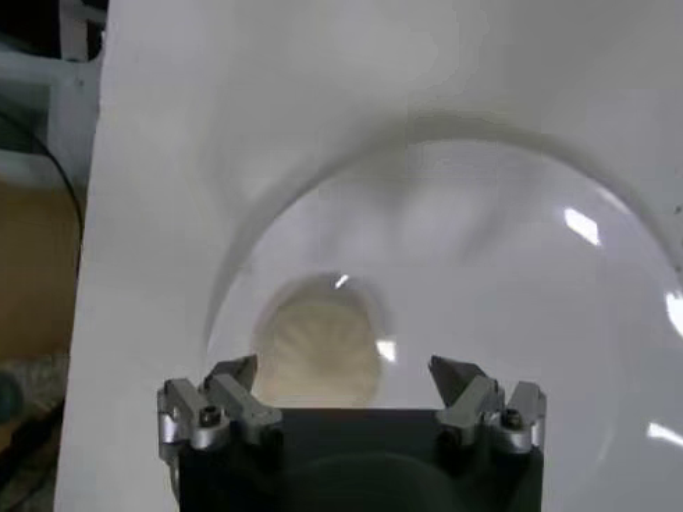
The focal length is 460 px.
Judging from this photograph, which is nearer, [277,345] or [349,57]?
[277,345]

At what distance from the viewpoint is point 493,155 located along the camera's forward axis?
28.9 centimetres

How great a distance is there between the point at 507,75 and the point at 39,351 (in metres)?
1.136

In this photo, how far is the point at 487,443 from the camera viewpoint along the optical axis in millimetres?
152

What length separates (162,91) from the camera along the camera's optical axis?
29.7cm

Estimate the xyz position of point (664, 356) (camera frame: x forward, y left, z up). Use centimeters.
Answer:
(31.0, -21.3, -6.7)

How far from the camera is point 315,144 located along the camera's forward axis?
0.304 m

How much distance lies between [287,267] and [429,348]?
10.9 centimetres

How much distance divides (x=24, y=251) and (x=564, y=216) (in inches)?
44.56

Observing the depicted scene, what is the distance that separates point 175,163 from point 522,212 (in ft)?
0.748

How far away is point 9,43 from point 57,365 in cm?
62.5

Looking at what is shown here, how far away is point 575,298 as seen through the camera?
1.022 ft

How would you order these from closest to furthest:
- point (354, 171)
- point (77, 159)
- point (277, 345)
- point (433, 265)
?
point (277, 345)
point (354, 171)
point (433, 265)
point (77, 159)

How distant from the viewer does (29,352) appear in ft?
3.381

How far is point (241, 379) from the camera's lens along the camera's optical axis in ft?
0.622

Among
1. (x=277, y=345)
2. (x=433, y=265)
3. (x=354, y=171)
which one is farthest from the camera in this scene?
(x=433, y=265)

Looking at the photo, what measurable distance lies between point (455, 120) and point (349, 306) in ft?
0.465

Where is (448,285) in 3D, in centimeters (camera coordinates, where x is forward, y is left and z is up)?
(30.8, -7.1, -2.0)

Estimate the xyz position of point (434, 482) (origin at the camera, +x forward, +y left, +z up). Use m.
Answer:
(0.127, -0.026, -0.062)

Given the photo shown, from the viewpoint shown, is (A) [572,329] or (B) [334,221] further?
(A) [572,329]

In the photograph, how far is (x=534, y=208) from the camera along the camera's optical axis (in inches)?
11.88

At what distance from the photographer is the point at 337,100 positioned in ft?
0.999
